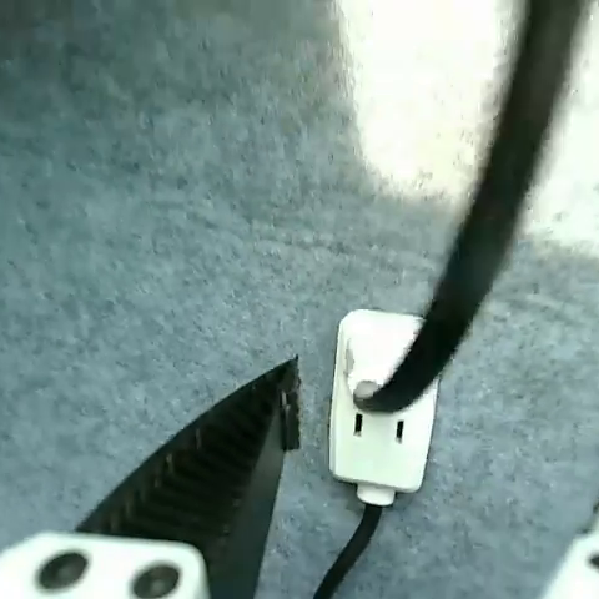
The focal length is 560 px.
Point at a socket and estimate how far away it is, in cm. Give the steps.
Location: (382, 429)
Endpoints: (374, 505), (392, 313)
Size in pixels = sqrt((392 - 374)^2 + (505 - 313)^2) = 193 px
Real size ≈ 5.9 cm
Distance = focal length * real size / size in pixels = 560 * 5.9 / 193 = 17.1 cm
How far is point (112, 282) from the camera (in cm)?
19.4
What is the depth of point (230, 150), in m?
0.178
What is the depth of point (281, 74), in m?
0.171
